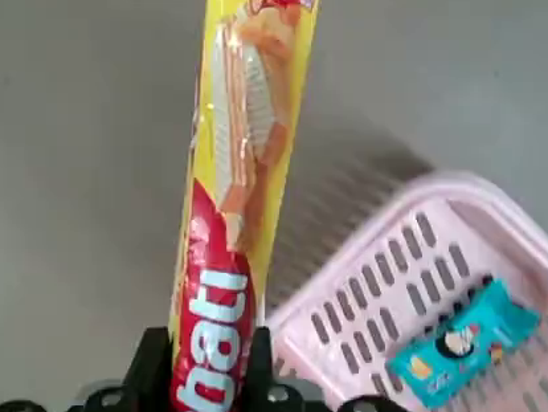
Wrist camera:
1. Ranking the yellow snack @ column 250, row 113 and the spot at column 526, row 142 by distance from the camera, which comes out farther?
Between the spot at column 526, row 142 and the yellow snack @ column 250, row 113, the one that lies farther from the camera is the spot at column 526, row 142.
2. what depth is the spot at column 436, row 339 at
Along the camera's viewing axis, the spot at column 436, row 339 is 48 cm out.
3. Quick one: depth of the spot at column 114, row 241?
From the lens, the spot at column 114, row 241 is about 57 cm away.
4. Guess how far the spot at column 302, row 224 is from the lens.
The spot at column 302, row 224 has a depth from the camera of 52 cm.
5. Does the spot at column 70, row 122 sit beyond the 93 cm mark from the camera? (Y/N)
N.
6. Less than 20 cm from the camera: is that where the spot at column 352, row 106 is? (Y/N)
N.
